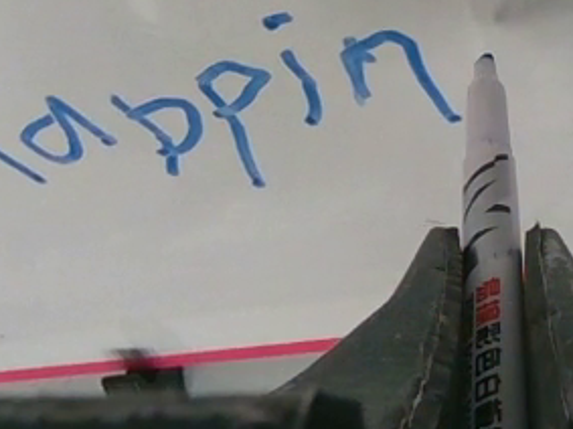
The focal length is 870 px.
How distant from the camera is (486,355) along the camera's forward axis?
9.2 cm

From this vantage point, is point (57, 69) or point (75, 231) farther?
point (75, 231)

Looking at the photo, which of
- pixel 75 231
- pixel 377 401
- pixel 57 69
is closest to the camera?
pixel 377 401

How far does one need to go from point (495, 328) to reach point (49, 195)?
0.191 m

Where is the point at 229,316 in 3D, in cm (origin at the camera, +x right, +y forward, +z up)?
(-1.7, 30.2, -3.3)

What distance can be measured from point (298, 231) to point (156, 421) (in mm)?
224

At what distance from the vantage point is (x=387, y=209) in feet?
0.808

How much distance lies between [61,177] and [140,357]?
9.4 centimetres

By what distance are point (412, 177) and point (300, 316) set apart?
0.261 feet

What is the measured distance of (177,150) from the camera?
0.242 meters

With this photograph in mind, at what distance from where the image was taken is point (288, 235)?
263mm

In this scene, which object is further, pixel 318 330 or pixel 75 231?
pixel 318 330

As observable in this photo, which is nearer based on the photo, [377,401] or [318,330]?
[377,401]

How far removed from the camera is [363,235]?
258 mm

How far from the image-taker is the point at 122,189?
0.259m

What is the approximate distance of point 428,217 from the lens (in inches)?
9.71

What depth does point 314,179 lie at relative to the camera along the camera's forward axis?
24.1 centimetres

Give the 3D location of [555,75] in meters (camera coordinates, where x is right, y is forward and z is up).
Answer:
(0.063, 0.198, 0.033)

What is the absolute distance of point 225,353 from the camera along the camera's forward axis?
12.56 inches

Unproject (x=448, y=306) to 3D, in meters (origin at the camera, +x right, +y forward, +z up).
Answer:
(0.019, 0.102, -0.011)

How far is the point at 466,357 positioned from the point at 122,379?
0.830 feet

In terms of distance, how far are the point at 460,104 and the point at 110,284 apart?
0.447ft

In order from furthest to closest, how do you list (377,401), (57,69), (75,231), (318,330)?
(318,330) → (75,231) → (57,69) → (377,401)
